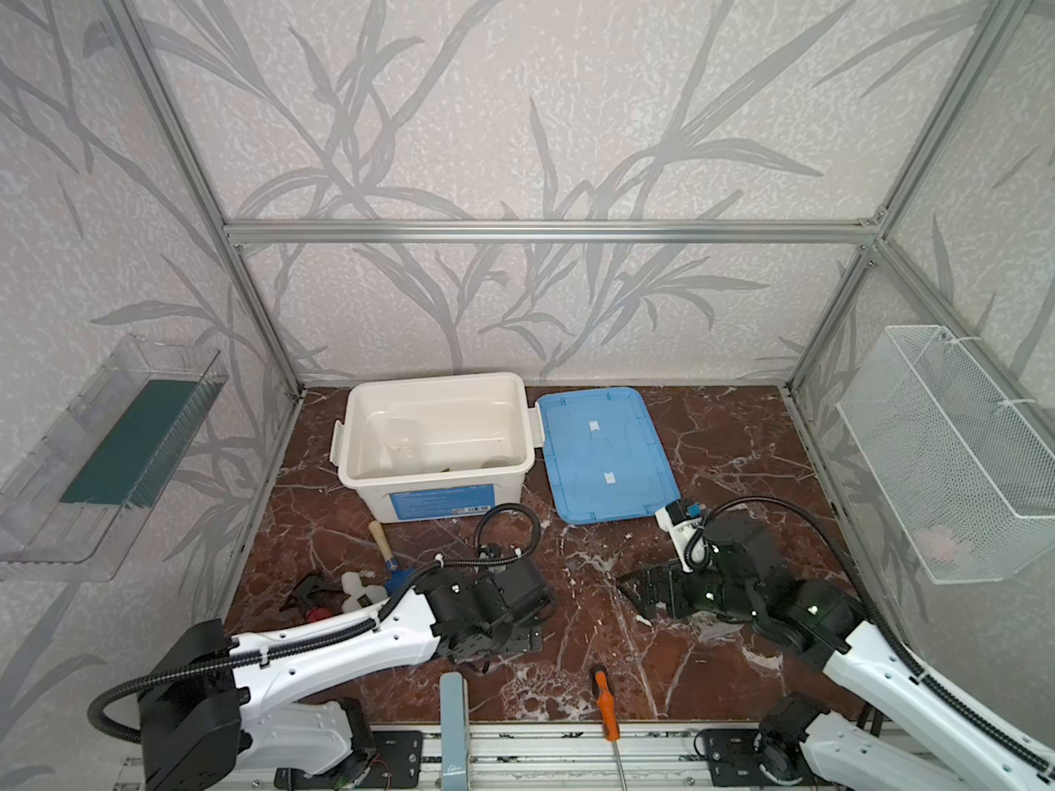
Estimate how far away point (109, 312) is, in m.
0.727
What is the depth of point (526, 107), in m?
0.834
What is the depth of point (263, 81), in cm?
79.9
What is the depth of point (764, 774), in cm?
73.4
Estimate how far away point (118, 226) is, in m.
0.745
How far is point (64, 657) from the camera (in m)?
0.659
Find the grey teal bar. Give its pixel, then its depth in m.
(455, 688), 0.761 m
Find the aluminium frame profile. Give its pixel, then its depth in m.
(242, 232), 0.957 m
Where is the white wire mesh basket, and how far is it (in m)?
(988, 502), 0.624 m
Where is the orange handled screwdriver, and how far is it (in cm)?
(603, 684), 79.2 cm
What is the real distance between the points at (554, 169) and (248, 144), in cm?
50.8
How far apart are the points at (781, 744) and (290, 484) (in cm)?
93.5
